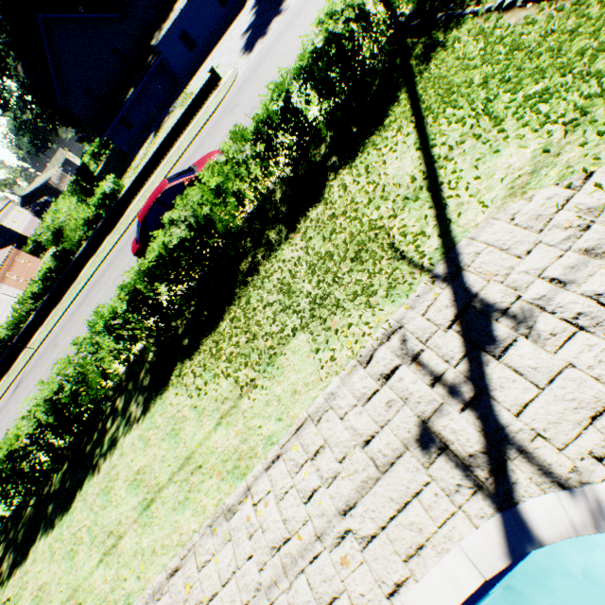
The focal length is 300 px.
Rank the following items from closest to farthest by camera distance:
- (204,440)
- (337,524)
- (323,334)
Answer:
1. (337,524)
2. (323,334)
3. (204,440)

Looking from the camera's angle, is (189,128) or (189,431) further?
(189,128)

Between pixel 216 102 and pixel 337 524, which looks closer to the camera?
pixel 337 524

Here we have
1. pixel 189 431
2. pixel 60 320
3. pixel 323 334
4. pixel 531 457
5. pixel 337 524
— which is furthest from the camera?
pixel 60 320

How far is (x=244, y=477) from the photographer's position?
5000 mm

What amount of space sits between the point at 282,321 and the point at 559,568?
5726 mm

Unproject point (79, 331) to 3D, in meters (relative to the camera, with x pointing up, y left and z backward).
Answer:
(-1.44, 11.11, -15.09)

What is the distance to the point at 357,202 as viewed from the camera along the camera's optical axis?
243 inches

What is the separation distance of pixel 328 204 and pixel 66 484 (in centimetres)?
1079

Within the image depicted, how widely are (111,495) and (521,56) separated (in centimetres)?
1227

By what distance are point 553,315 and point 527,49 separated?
4903 mm

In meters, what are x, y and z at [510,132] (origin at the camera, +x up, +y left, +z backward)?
(2.63, -3.23, -4.69)

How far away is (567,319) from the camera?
3.25 metres

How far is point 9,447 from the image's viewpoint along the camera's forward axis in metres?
8.13

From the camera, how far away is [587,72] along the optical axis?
4.27m

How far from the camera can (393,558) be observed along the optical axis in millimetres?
3293

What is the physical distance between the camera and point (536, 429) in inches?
119

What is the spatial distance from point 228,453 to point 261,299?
310 cm

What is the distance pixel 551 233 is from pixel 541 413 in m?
2.18

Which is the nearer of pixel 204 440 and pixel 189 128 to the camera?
pixel 204 440

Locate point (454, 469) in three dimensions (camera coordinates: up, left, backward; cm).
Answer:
(-182, -166, -330)

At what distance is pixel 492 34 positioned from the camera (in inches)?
231

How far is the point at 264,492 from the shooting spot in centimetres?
464
